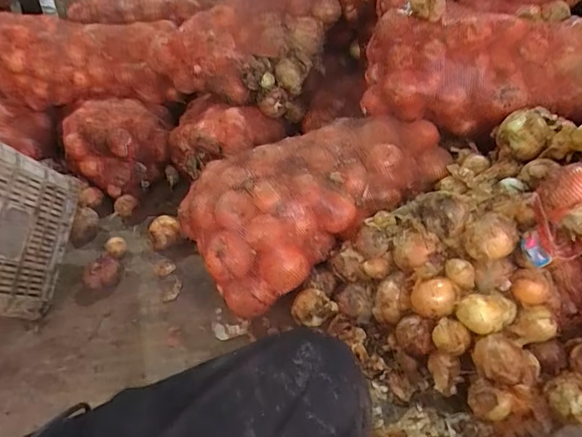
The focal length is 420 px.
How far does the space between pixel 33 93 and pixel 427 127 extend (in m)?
1.622

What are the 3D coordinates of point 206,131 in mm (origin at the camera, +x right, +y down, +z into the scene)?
(-240, -247, 1198)

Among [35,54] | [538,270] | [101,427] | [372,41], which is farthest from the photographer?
[35,54]

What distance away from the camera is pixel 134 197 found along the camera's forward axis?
4.374ft

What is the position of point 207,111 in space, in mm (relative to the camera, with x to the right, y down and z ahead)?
(-251, -322, 1261)

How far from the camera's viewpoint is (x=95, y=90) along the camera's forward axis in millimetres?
1700

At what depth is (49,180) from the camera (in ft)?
3.308

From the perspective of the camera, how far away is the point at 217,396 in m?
0.326

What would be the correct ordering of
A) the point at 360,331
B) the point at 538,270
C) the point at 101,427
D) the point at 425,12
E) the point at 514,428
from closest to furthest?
1. the point at 101,427
2. the point at 514,428
3. the point at 538,270
4. the point at 360,331
5. the point at 425,12

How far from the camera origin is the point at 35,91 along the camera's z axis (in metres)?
1.754

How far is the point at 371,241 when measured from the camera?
882 mm

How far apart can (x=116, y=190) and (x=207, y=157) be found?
1.284ft

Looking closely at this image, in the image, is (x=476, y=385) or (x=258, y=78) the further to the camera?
(x=258, y=78)

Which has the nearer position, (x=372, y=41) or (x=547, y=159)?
(x=547, y=159)

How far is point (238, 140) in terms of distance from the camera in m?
1.222

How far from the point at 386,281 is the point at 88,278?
2.340 feet

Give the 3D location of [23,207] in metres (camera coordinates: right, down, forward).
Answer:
(-0.596, -0.025, 0.937)

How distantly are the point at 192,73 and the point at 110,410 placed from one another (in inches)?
44.47

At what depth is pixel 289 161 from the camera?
3.180ft

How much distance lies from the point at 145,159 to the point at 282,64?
557 millimetres

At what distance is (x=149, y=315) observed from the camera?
0.978m

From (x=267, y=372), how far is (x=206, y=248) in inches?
23.21

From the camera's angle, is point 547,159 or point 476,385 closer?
point 476,385
